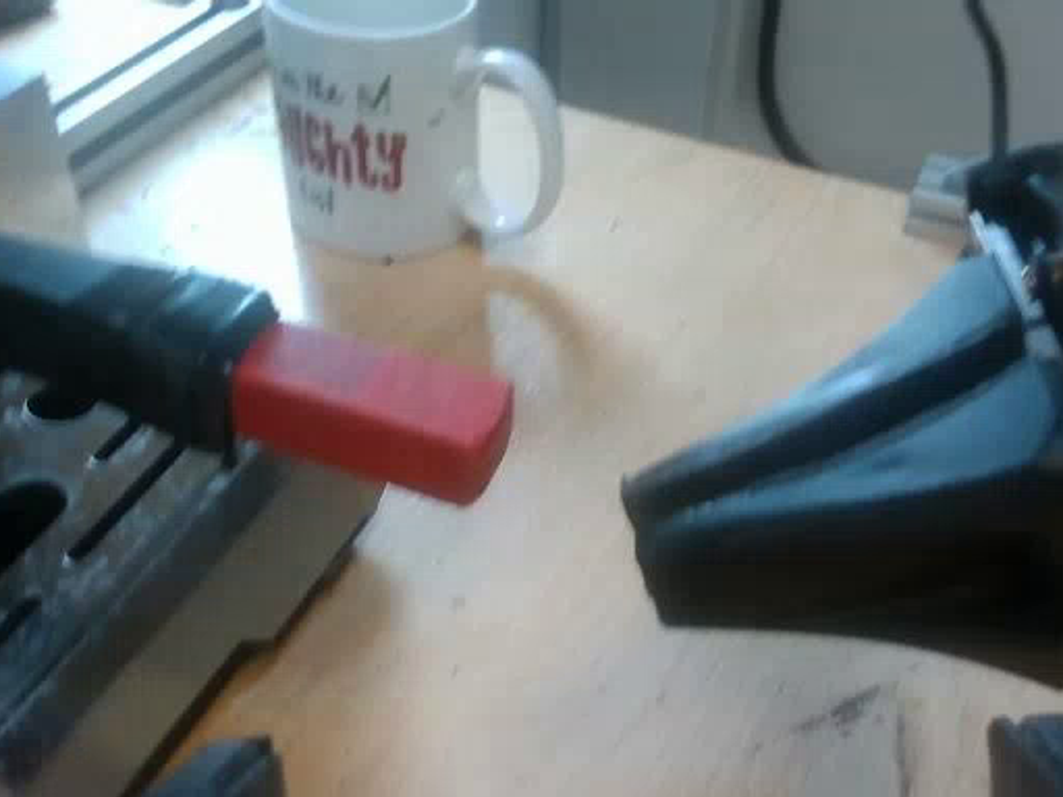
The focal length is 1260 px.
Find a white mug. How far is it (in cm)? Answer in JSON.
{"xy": [393, 125], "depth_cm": 47.5}
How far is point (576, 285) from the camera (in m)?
0.512
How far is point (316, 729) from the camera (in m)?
0.346
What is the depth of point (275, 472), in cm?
34.5
